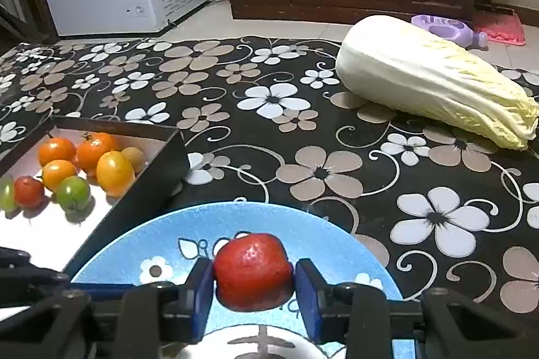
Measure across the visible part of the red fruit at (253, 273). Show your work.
Real span ≈ 2.8 cm
Opposite edges: (249, 234), (257, 311)
Span in the image = √((257 - 249)² + (311 - 234)²) = 77 px
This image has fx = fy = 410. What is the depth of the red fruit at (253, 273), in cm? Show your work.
Depth = focal length × real span / span in the image = 410 × 2.8 / 77 = 14.9 cm
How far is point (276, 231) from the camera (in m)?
0.26
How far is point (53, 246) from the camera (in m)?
0.30
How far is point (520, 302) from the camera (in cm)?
20.9
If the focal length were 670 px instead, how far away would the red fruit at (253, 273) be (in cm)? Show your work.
Depth = focal length × real span / span in the image = 670 × 2.8 / 77 = 24.4 cm
